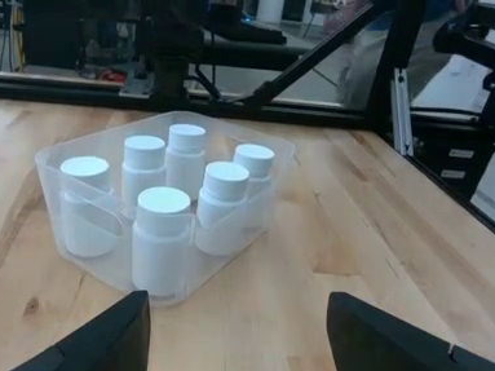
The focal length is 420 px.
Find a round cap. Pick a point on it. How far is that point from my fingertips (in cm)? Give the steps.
Where the fingertips would meet: pixel (241, 309), depth ≈ 11.0 cm
Round cap: pixel (255, 155), depth ≈ 35.0 cm
Forward = object depth − fingertip depth = 35.0 − 11.0 = 24.0 cm
Right of the fingertips ≈ 3.4 cm
Down from the fingertips ≈ -8.7 cm
Total distance = √(forward² + right² + down²) = √(24.0² + 3.4² + (-8.7)²) = 25.8 cm
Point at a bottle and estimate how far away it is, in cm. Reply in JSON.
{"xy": [222, 193], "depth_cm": 33.5}
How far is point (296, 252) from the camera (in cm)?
31.4
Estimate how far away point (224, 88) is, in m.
0.790
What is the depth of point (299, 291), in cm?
28.1
